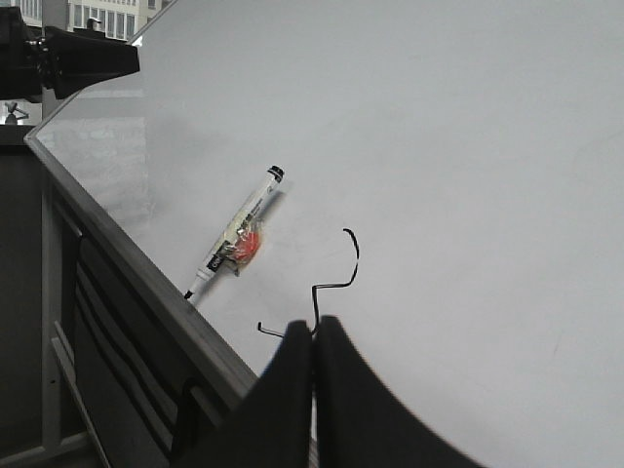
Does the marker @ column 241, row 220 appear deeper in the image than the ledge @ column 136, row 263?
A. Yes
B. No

B. No

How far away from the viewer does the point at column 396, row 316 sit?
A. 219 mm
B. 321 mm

B. 321 mm

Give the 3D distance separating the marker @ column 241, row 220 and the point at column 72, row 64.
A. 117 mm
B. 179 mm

B. 179 mm

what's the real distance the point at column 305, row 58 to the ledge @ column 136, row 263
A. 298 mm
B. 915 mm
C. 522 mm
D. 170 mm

A. 298 mm

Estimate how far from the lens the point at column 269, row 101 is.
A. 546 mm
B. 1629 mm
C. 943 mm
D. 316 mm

A. 546 mm

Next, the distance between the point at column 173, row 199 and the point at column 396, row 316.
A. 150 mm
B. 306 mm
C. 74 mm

B. 306 mm

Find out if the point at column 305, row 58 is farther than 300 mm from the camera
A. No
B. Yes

B. Yes

